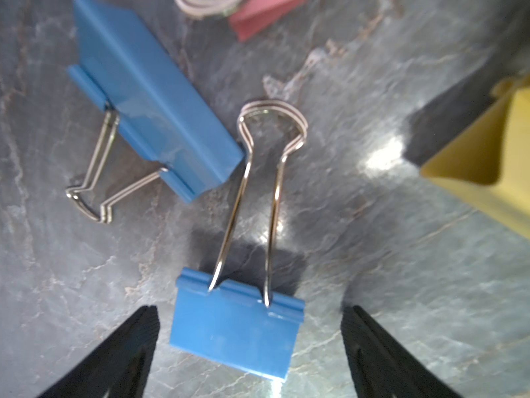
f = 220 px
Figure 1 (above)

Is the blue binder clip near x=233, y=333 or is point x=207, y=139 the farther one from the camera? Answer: The blue binder clip near x=233, y=333.
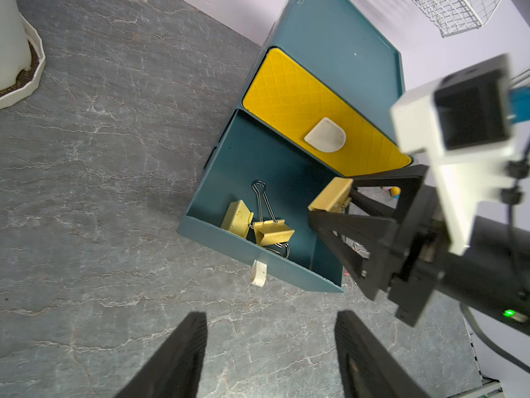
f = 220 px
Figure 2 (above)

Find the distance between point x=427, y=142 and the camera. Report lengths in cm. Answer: 11.7cm.
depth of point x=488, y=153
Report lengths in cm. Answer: 10.4cm.
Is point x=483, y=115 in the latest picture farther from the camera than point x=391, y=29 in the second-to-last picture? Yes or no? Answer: Yes.
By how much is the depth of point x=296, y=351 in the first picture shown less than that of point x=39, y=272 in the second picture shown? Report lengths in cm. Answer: 10.8cm.
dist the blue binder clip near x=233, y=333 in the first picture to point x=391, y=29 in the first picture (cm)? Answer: 10.5cm.
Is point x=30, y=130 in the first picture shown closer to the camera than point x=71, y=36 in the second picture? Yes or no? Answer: Yes.
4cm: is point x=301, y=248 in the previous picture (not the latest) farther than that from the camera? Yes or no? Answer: Yes.
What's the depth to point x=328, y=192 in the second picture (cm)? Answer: 20.9cm.
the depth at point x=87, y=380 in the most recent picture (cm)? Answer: 22.4cm.
